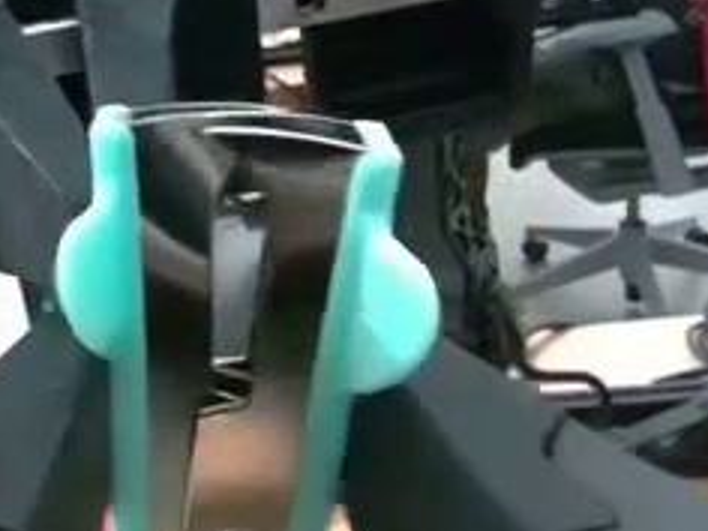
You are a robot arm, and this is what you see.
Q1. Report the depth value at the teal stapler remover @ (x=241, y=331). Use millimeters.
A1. About 92 mm.

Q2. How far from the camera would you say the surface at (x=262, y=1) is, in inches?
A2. About 6.8 in.

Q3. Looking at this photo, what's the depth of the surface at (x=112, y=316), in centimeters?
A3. About 8.9 cm.

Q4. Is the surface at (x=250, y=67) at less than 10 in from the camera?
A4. Yes.

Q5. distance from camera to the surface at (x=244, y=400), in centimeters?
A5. About 9.5 cm.

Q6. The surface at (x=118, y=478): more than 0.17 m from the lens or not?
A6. No.

